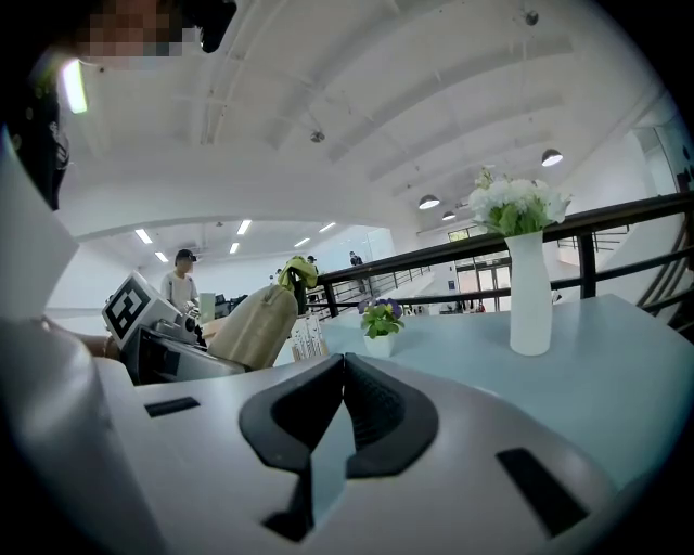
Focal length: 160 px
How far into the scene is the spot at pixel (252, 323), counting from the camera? 0.136m
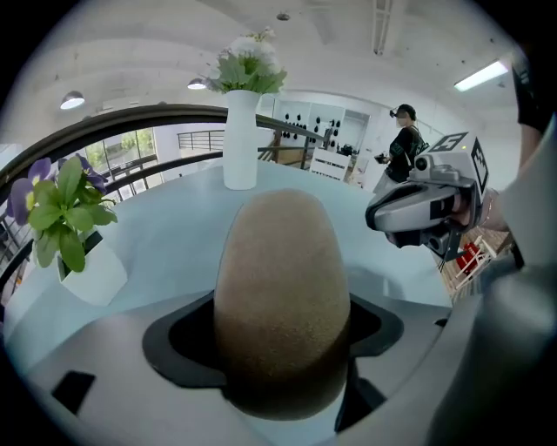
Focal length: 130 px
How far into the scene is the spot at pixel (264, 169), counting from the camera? 0.534m
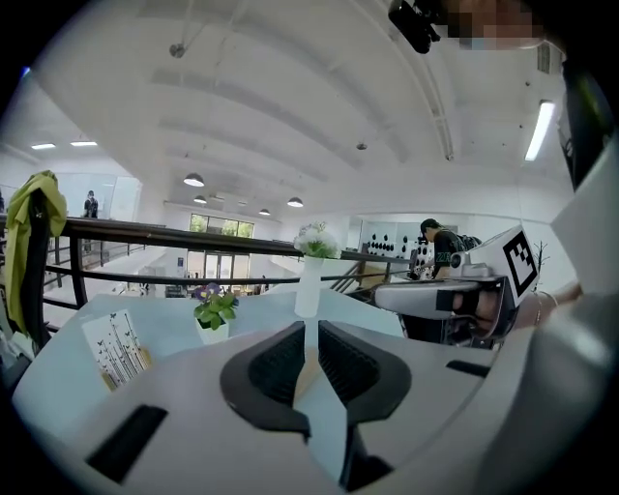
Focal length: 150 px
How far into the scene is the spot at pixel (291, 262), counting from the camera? 5.456m
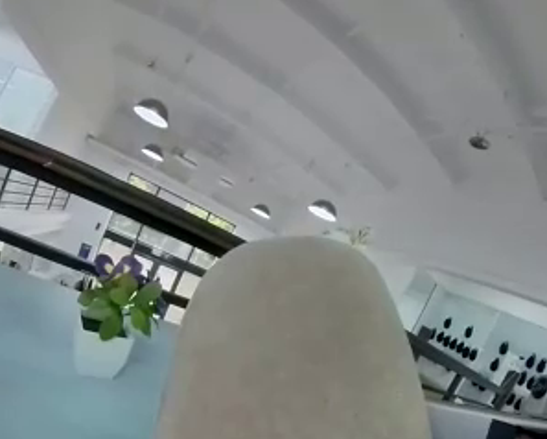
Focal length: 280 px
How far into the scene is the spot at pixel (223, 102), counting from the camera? 4.812m
